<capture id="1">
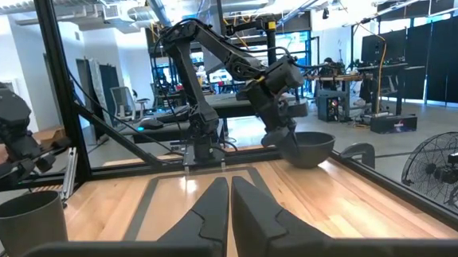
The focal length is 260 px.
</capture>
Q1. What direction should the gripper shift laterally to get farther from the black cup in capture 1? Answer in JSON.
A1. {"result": "right"}

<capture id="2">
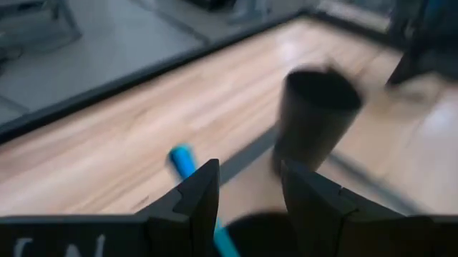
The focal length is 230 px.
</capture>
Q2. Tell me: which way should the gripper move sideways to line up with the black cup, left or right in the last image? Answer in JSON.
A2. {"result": "right"}

